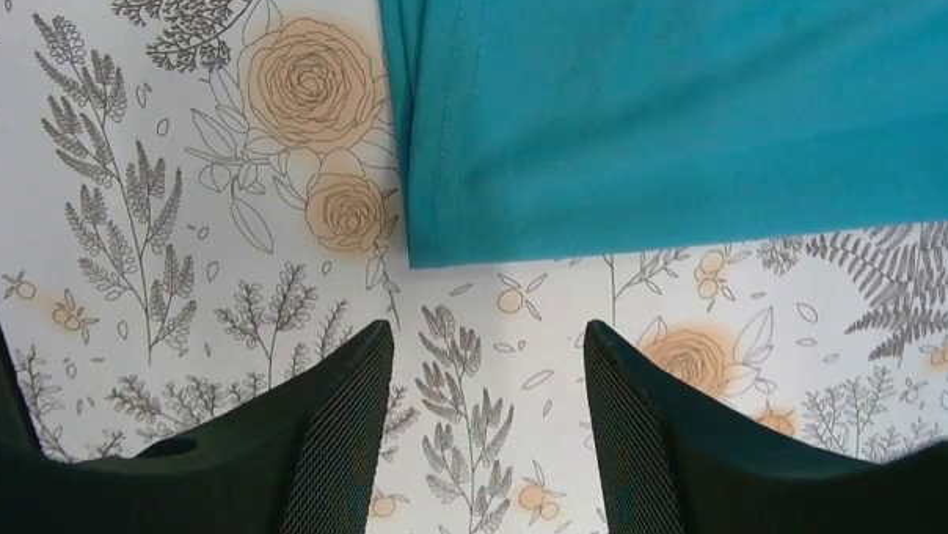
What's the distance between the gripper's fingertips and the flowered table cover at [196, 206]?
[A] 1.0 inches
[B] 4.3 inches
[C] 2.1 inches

[B] 4.3 inches

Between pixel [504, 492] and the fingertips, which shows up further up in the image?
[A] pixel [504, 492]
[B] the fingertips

[B] the fingertips

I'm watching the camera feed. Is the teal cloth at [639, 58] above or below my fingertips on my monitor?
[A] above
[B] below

[A] above

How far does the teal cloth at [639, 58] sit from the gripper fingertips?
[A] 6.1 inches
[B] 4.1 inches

[B] 4.1 inches

